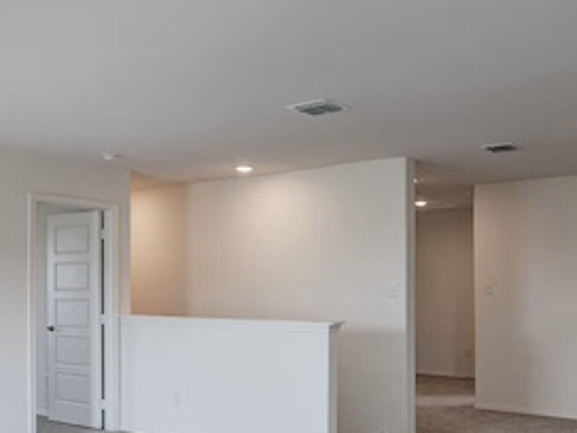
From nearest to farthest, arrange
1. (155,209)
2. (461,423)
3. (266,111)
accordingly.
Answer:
(266,111) → (461,423) → (155,209)

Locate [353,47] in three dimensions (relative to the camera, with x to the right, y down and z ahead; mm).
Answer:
(290, -736, 3021)

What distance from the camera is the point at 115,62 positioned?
128 inches

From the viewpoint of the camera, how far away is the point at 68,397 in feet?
21.0

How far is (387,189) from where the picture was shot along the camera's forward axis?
5656mm

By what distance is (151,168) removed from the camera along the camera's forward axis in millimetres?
6206

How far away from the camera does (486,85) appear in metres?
3.60

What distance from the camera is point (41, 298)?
685 centimetres

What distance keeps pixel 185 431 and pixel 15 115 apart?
2.88m

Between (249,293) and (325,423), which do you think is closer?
(325,423)

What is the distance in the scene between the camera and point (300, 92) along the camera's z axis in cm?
372

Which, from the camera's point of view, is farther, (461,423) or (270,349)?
(461,423)

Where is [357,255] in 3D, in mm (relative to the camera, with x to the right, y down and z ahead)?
(611, 358, 5814)

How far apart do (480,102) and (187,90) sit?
1.68 metres

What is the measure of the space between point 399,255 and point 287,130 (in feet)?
5.20

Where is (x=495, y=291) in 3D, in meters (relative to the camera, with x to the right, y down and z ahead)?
(2.21, 0.82, 6.97)

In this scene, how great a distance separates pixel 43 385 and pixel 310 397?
3.39m

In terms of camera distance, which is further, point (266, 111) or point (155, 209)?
point (155, 209)

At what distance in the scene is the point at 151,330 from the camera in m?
5.91

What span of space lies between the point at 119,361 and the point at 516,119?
403 cm

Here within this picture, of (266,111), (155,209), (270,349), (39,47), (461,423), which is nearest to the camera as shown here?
(39,47)

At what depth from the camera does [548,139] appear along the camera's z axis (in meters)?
4.88

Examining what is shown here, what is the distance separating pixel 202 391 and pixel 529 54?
3.70 metres
